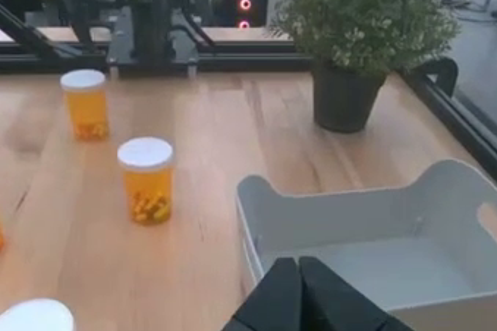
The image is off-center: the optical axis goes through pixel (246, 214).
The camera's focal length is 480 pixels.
### quick one: x, y, z of the pill bottle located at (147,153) from the camera in centimetres? axes x right, y down, z forward.
(-7.9, -5.0, 39.5)

